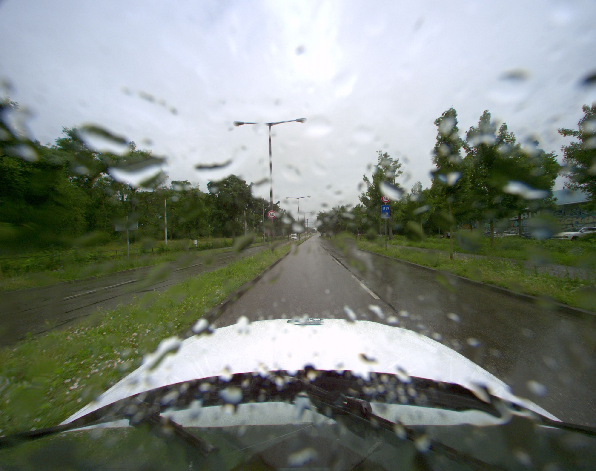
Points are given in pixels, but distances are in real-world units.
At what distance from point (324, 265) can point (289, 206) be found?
23.2ft

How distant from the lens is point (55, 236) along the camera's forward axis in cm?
2468

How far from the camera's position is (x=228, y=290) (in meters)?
5.39

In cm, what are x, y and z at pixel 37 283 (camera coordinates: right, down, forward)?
(-1068, 198, 901)

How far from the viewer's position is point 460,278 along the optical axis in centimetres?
724

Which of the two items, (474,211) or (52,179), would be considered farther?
(474,211)

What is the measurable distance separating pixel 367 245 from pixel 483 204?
32.9ft

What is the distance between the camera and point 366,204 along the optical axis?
20.1 m

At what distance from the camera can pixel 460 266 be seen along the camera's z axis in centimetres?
805

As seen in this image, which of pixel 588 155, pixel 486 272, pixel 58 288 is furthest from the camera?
pixel 588 155

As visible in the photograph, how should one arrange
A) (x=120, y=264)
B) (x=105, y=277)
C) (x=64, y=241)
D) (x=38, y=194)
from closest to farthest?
(x=38, y=194) → (x=105, y=277) → (x=120, y=264) → (x=64, y=241)

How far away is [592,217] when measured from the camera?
3038 cm

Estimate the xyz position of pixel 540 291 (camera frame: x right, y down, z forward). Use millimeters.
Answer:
(5312, 1250, 4965)

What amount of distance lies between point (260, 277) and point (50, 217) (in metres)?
29.2

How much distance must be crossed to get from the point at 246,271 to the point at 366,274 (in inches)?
172

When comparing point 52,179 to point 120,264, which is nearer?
point 52,179

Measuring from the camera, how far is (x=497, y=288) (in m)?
5.79

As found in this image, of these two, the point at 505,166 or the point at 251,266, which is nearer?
the point at 251,266

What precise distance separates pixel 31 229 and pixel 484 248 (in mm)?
41027

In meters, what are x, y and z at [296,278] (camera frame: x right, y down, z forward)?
(-0.18, 1.52, 7.77)

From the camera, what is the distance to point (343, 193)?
1692 centimetres

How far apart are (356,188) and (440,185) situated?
726 cm

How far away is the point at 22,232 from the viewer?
21.5 metres
